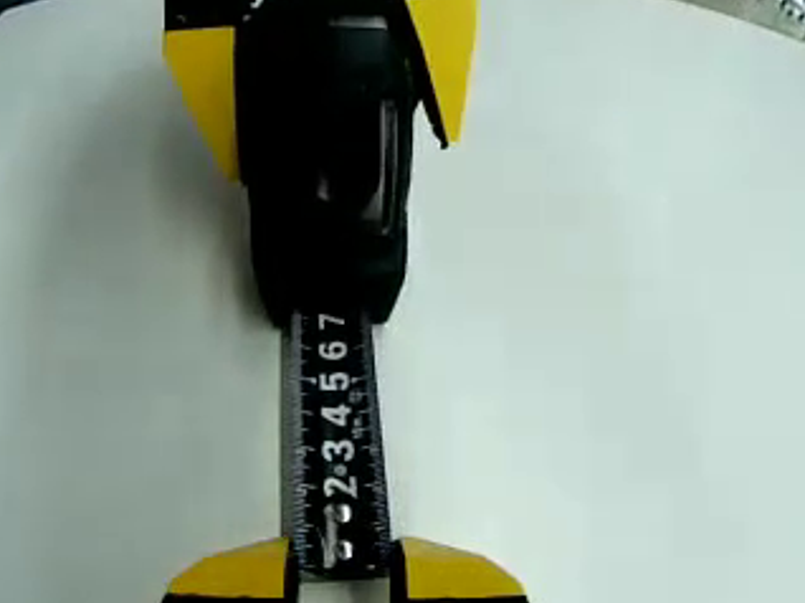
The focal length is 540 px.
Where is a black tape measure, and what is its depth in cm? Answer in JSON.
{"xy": [340, 538], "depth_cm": 11.6}
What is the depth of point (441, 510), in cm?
13.4
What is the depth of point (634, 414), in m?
0.152
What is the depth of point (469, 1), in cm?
13.1
